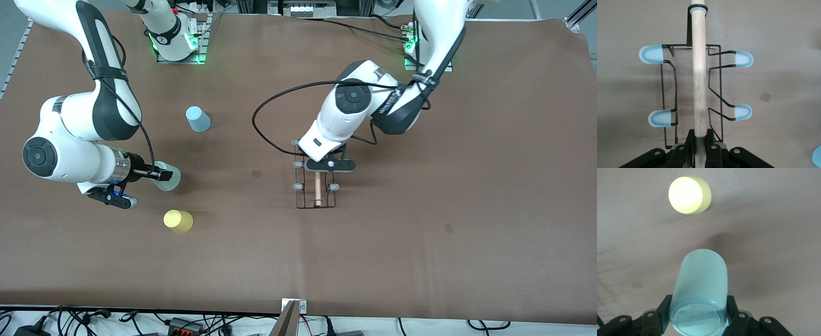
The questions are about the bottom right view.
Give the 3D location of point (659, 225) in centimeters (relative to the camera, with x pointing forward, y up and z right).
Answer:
(32.4, 6.5, -12.0)

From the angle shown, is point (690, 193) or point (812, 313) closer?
point (690, 193)

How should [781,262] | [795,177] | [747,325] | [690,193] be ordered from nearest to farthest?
[747,325] → [690,193] → [795,177] → [781,262]

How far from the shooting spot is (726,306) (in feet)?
0.45

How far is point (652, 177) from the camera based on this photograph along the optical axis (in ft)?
0.93

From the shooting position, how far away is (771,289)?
0.38 metres

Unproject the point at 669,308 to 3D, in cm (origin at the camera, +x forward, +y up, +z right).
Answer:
(13.5, -5.6, -4.1)

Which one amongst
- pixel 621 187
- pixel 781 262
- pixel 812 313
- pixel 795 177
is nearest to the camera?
pixel 795 177

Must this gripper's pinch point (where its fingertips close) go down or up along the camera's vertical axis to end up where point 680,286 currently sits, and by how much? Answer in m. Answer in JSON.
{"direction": "up", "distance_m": 0.025}

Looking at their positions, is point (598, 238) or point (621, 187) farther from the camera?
point (598, 238)

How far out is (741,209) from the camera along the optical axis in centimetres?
29.9

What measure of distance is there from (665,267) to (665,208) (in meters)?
0.15

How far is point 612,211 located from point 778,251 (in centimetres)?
41.1

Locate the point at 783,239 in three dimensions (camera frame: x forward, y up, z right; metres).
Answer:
(0.318, 0.032, 0.174)

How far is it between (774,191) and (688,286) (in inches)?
10.54

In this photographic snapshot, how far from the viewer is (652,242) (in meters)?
0.34

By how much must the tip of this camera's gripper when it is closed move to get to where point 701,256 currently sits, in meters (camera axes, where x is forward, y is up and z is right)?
(0.016, 0.055, -0.001)

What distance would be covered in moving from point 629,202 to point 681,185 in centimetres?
16.9

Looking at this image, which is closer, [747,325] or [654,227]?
[747,325]

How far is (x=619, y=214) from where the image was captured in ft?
1.05

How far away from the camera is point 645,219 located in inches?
12.60

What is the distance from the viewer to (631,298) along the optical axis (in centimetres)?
42.0

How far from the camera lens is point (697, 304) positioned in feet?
0.40

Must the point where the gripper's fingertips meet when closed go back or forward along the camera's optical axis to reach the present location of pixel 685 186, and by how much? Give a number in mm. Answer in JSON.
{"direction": "forward", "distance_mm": 46}

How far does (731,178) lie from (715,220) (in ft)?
0.30

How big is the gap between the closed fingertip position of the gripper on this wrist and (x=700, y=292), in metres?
0.04

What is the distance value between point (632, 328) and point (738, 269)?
0.945ft
